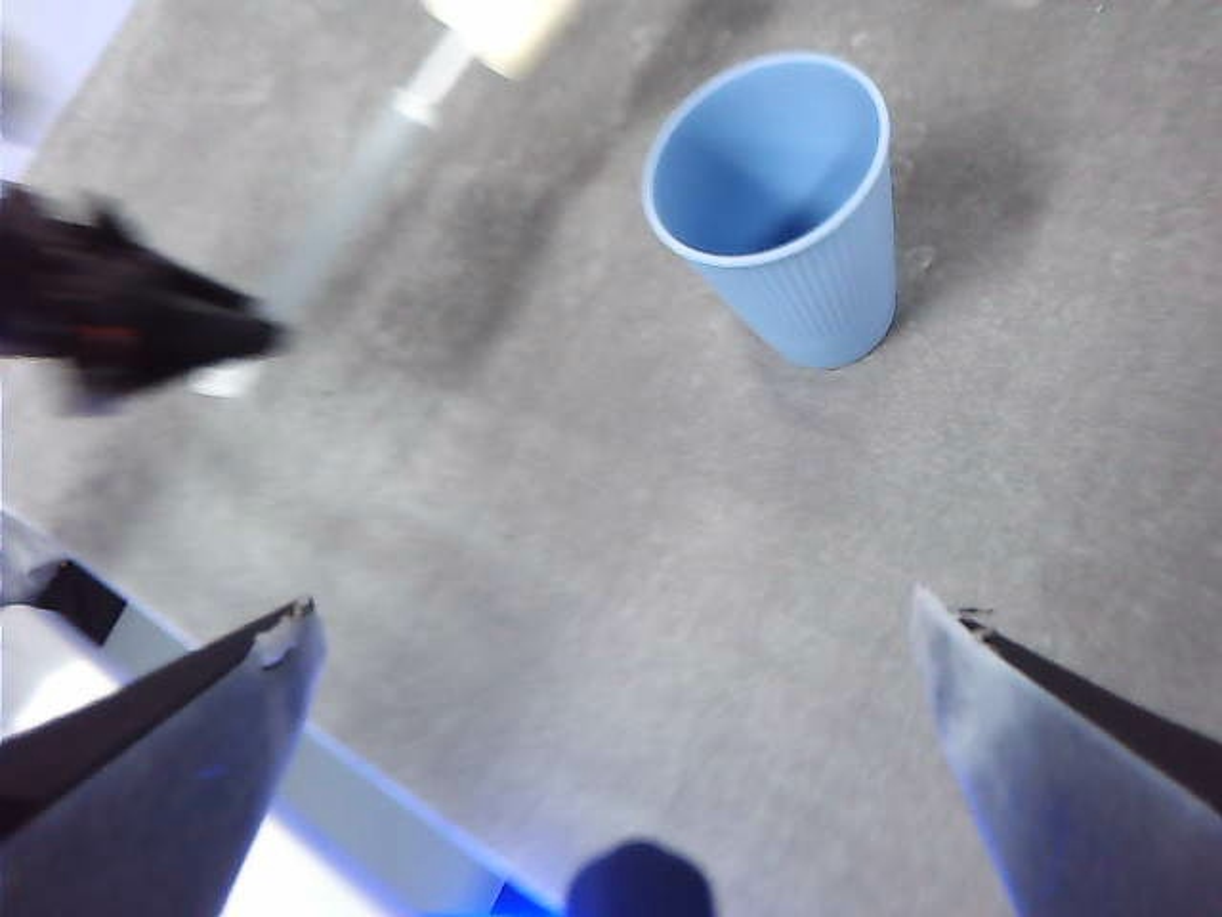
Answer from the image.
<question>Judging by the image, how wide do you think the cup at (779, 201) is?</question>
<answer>8.1 cm</answer>
